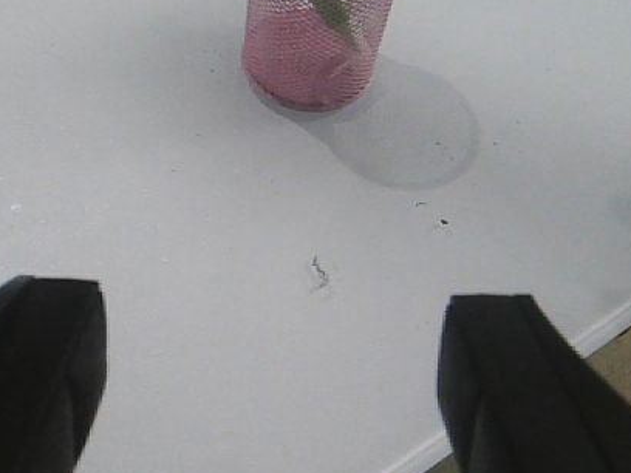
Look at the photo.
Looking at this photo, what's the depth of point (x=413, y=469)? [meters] 0.348 m
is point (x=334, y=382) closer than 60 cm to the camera yes
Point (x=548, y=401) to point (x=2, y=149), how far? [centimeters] 37.1 cm
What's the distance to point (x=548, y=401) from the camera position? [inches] 3.6 in
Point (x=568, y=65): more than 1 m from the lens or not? no
